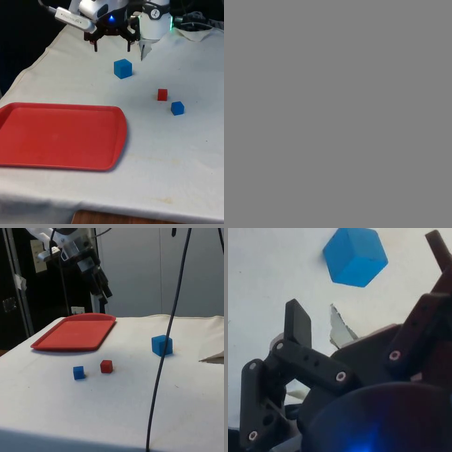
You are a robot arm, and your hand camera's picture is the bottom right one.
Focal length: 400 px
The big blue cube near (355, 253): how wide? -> 7.8 centimetres
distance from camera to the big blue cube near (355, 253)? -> It's about 43.3 centimetres away.
